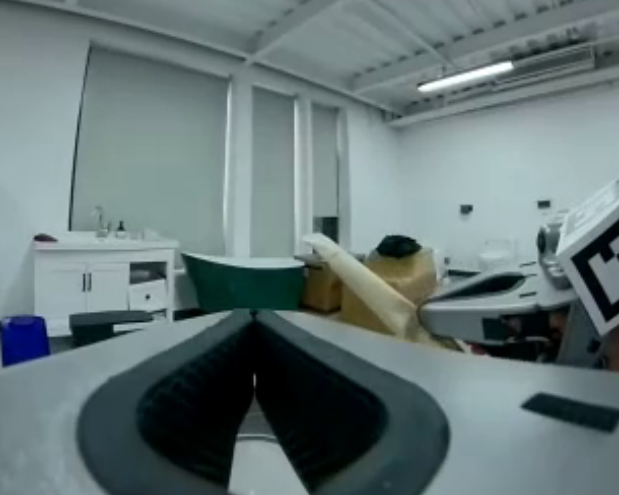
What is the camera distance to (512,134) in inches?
164.62

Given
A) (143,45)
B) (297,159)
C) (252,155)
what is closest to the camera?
(143,45)

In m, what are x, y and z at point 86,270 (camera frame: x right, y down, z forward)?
(-1.471, 0.235, 1.775)

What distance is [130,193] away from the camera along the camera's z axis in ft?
8.09

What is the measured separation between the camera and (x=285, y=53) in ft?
10.30

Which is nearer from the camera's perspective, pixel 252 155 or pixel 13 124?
pixel 13 124

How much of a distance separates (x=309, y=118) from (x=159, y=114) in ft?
6.76

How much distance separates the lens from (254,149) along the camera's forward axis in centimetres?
338.4

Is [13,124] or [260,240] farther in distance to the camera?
[260,240]

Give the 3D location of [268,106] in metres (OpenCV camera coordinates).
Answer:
(-0.469, -1.729, 3.485)

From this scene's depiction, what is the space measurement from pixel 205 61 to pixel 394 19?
2.01m

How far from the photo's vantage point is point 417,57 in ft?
10.92

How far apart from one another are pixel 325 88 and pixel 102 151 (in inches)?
126.43

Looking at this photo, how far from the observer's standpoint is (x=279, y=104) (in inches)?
141.86

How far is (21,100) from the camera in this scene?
5.252 ft

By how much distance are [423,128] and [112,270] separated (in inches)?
202.33

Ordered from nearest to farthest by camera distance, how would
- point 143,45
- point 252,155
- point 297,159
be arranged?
point 143,45
point 252,155
point 297,159

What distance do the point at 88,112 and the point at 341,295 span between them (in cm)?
301.6

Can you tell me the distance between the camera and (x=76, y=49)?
1815 millimetres

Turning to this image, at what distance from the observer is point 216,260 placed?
8.451ft

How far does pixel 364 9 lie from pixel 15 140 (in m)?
3.35

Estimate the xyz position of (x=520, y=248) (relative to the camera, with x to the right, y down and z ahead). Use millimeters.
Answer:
(3143, 155, 4378)
